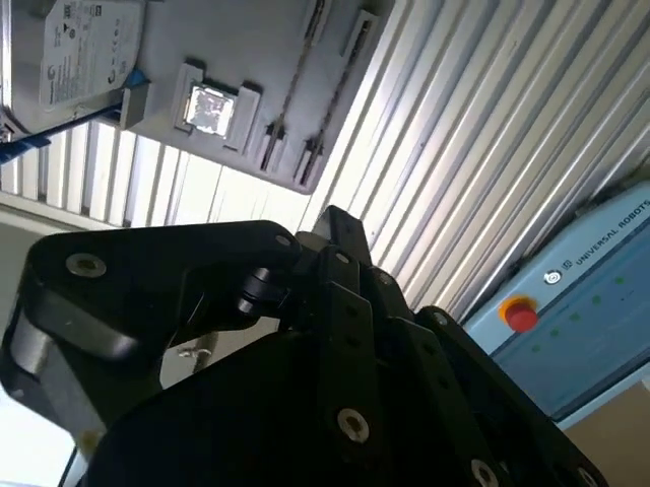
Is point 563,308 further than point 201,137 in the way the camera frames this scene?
Yes

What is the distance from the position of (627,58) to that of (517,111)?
9.0cm

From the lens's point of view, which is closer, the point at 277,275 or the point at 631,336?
the point at 277,275

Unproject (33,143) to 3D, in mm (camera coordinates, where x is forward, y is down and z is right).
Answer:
(224, -56, -164)

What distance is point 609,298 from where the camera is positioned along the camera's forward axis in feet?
1.344

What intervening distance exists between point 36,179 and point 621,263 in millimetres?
565

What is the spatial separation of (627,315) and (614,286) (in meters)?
0.046

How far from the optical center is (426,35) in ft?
1.032

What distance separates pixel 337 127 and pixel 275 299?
263 millimetres

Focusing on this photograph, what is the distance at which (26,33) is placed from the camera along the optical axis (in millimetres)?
188

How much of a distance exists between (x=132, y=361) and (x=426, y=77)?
32.8 centimetres

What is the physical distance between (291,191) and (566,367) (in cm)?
37.4

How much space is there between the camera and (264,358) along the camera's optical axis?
0.077 m

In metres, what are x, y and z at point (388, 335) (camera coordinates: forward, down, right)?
(0.100, 0.023, 0.016)

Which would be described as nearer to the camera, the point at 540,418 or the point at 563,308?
the point at 540,418

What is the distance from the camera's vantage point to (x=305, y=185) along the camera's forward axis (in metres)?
0.345

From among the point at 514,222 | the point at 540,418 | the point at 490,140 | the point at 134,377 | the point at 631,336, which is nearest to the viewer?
the point at 134,377

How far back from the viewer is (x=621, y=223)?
0.364 metres

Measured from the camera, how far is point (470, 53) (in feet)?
1.055

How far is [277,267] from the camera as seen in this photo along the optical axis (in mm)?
106

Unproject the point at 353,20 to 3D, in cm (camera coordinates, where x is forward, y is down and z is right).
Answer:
(30.2, -16.8, 2.2)

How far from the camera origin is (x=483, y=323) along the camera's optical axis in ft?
1.386

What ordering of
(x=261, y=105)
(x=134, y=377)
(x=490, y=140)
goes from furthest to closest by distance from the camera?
(x=490, y=140), (x=261, y=105), (x=134, y=377)
